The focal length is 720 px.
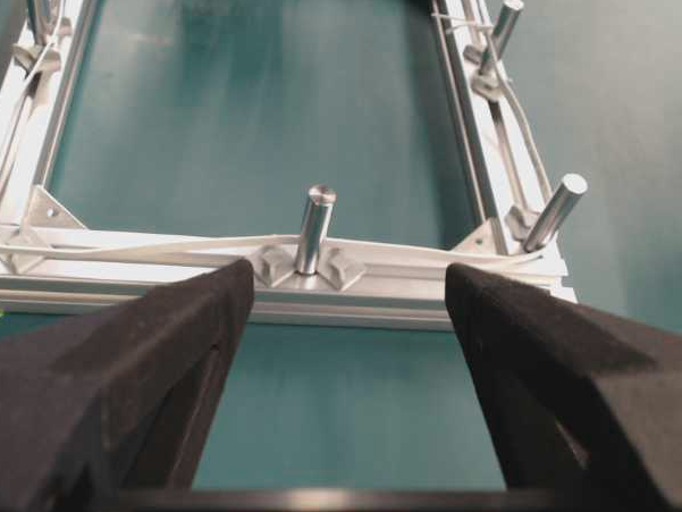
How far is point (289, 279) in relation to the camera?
0.345 m

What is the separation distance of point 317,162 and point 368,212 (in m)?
0.047

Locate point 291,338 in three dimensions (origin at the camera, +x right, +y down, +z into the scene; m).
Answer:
(-0.025, 0.041, 0.360)

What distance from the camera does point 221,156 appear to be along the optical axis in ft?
1.401

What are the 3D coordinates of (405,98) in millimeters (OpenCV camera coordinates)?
(44, -107, 491)

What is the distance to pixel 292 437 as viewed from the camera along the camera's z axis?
1.079ft

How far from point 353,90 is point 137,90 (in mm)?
141

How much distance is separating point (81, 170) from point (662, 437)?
369 millimetres

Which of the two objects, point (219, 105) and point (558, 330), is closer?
point (558, 330)

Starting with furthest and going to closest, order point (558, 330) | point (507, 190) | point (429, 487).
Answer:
1. point (507, 190)
2. point (429, 487)
3. point (558, 330)

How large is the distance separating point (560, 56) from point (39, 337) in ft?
1.745

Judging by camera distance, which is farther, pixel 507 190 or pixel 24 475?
pixel 507 190

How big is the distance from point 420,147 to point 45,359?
1.287ft

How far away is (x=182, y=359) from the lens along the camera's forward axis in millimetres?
116

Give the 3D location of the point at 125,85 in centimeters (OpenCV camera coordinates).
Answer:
(-13.5, -10.7, 44.8)

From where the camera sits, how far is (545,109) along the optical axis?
0.512 m

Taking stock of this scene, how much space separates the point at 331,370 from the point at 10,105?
22.3 cm

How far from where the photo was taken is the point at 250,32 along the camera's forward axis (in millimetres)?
505

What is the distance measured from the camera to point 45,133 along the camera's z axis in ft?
1.254

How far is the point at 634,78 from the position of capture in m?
0.557

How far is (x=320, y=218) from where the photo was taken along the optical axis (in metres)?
0.316

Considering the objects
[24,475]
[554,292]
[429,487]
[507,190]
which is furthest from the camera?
[507,190]
